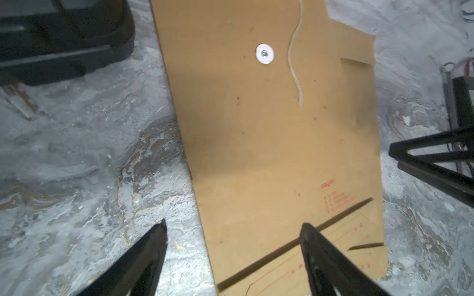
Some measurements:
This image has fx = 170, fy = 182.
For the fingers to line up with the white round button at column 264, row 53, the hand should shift 4.0 cm right.
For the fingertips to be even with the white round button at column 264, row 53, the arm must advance 17.6 cm.
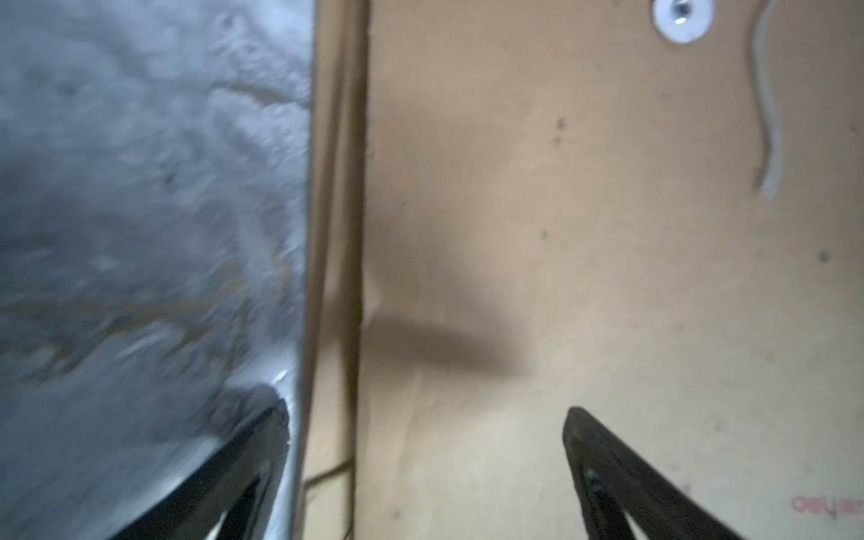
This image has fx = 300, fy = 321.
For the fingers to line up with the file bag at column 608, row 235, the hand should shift 7.4 cm right.
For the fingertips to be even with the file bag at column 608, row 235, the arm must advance 5.0 cm.
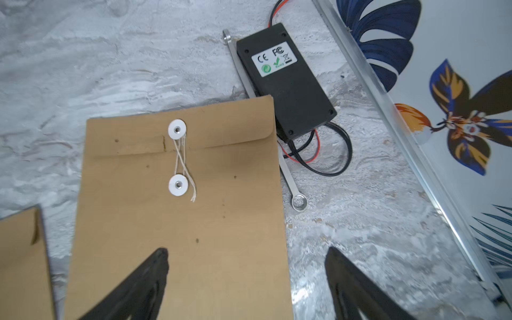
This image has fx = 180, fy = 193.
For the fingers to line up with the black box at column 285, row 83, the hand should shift 4.5 cm right.
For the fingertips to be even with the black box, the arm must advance 17.9 cm.
